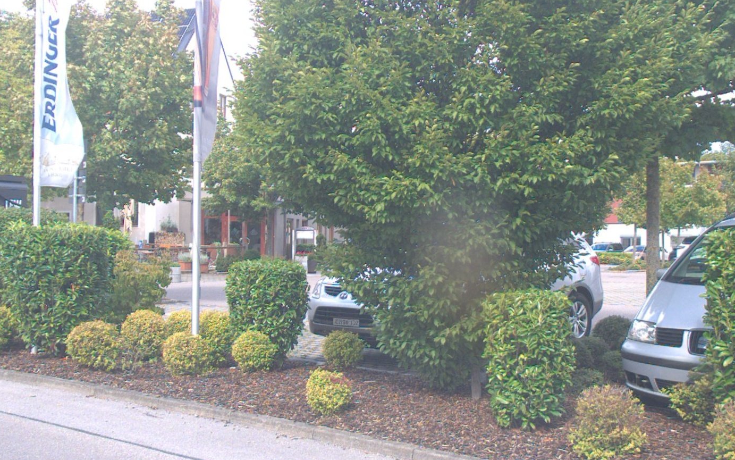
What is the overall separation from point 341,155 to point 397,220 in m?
0.64

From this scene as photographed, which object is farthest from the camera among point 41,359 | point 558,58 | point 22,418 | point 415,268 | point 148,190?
point 148,190

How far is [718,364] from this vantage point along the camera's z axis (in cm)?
584

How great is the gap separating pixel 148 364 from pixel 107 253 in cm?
160

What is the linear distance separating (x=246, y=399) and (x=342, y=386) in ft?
4.28

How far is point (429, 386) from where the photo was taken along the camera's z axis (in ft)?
24.7

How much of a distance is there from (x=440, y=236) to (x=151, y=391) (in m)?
3.59

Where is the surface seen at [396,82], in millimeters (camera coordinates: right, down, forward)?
(209, -999, 6105)

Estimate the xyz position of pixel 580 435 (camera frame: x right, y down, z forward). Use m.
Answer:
(1.49, 1.37, 5.99)

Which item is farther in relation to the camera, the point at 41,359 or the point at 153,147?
the point at 153,147

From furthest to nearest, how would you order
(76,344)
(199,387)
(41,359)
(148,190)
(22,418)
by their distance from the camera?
(148,190)
(41,359)
(76,344)
(199,387)
(22,418)

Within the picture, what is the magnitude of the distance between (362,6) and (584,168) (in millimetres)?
2142

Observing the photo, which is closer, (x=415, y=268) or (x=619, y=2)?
(x=619, y=2)

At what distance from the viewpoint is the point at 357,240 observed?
7.50m

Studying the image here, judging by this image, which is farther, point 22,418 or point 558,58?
point 22,418

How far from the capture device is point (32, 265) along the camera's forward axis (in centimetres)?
975

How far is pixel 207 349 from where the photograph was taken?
29.2 feet

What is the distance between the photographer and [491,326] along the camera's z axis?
20.8 ft

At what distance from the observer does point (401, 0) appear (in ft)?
20.3

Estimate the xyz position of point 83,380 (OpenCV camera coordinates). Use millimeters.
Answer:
(-3017, 1523, 9120)

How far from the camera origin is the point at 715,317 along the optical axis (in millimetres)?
5973

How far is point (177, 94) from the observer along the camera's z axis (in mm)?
18185

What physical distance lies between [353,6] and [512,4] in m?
1.20
